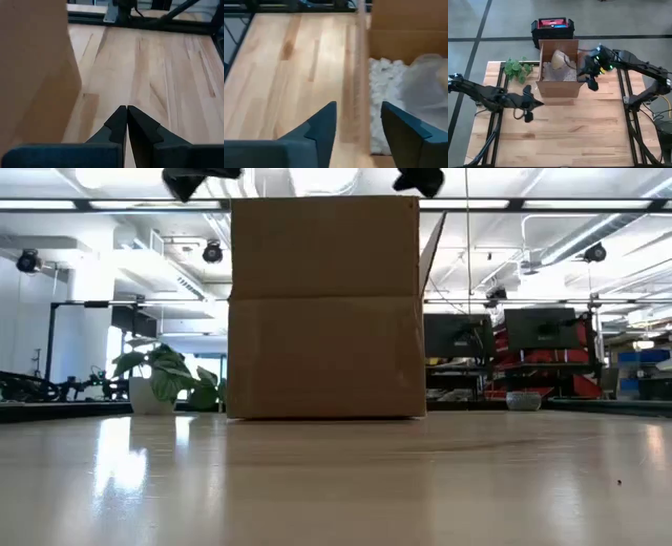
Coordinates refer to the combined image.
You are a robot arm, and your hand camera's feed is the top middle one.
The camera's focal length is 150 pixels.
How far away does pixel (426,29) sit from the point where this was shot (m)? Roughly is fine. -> 0.31 m.
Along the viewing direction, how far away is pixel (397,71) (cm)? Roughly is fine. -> 39 cm.
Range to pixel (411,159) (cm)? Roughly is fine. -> 6 cm.
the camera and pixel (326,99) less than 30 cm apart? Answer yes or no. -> No.
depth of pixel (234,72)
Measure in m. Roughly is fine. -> 0.49 m.
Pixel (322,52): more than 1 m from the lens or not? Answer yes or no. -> No.
